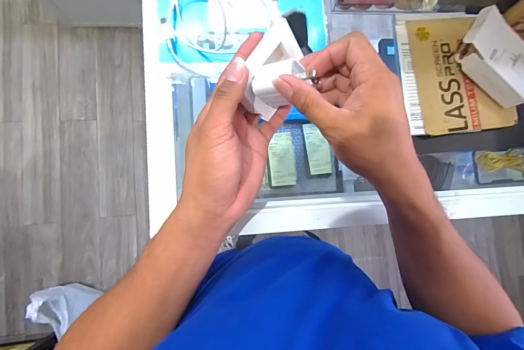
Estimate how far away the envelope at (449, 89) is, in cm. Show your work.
Endpoints: (405, 108), (516, 109)
Real size ≈ 14.9 cm
Apparent size = √((516 − 405)² + (109 − 108)²) = 111 px
Focal length ≈ 290 px
Distance = focal length × real size / apparent size = 290 × 14.9 / 111 = 38.9 cm
